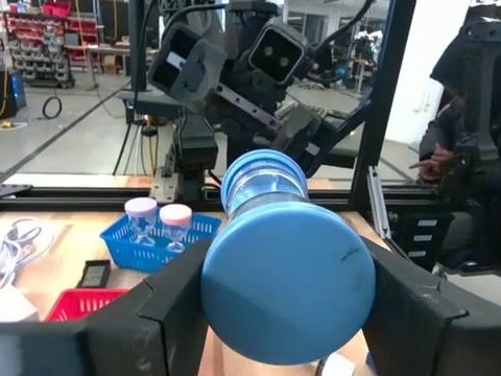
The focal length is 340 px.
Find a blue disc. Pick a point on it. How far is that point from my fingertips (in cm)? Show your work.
Where the fingertips would meet: pixel (282, 250), depth ≈ 11.0 cm
Blue disc: pixel (288, 273), depth ≈ 8.3 cm
Ahead = object depth - fingertip depth = 8.3 - 11.0 = -2.7 cm
Right of the fingertips ≈ -0.1 cm
Down from the fingertips ≈ 0.1 cm
Total distance = √(ahead² + right² + down²) = √((-2.7)² + (-0.1)² + 0.1²) = 2.7 cm
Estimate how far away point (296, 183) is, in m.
0.13
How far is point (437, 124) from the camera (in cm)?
141.8
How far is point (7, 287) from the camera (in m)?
0.42
